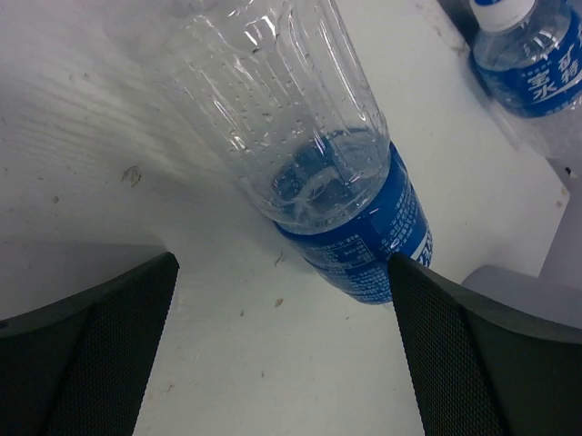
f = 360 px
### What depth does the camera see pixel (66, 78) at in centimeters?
11.4

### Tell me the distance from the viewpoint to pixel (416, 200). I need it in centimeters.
15.9

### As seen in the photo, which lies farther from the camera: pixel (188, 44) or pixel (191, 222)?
pixel (191, 222)

